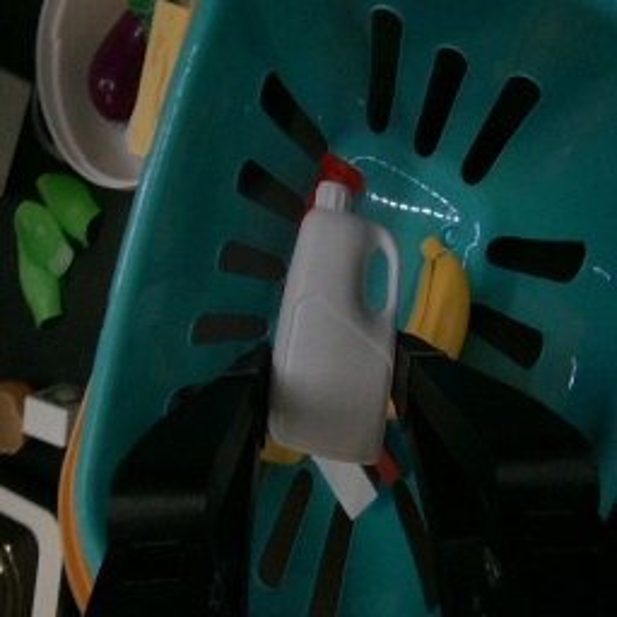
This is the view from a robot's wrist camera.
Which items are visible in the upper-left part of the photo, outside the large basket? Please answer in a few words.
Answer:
A toy eggplant, a pale bowl, a flat tan piece and green toy pieces
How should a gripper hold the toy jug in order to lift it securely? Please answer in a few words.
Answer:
Grip both sides of its body firmly
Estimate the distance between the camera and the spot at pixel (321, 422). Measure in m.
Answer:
0.120 meters
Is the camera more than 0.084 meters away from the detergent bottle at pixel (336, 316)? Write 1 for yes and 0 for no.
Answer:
1
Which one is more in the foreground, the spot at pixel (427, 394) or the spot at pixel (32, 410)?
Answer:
the spot at pixel (427, 394)
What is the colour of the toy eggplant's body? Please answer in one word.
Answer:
Purple
